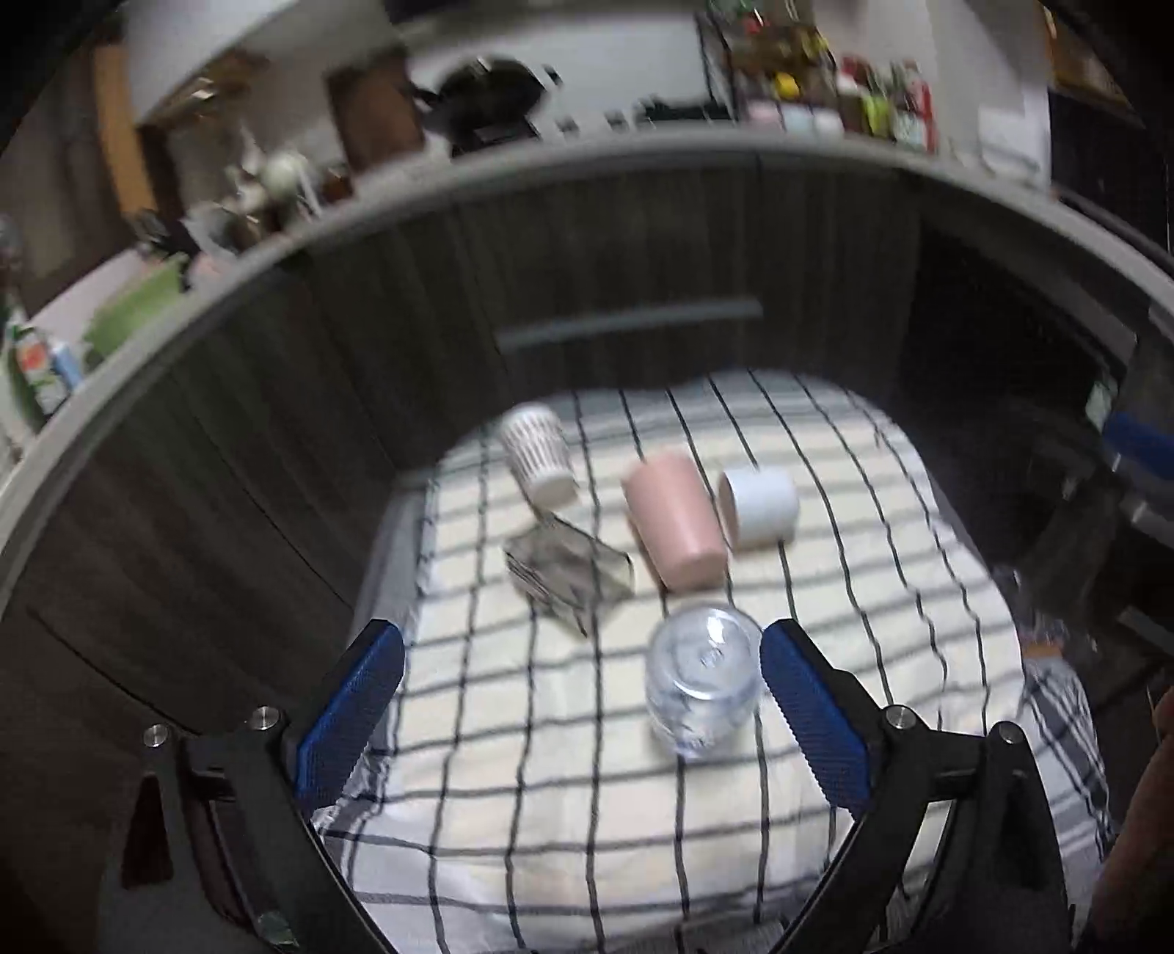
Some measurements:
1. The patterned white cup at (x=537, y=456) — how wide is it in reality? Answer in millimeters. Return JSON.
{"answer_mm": 64}
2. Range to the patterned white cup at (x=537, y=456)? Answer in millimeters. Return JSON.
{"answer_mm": 454}
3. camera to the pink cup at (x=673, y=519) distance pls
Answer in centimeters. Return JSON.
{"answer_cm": 36.2}
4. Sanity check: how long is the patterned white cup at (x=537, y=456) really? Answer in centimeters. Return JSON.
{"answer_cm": 12.0}
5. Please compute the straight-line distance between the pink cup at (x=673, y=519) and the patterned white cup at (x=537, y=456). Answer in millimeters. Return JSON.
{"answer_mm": 162}
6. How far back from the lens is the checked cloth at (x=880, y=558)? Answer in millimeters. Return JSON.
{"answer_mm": 357}
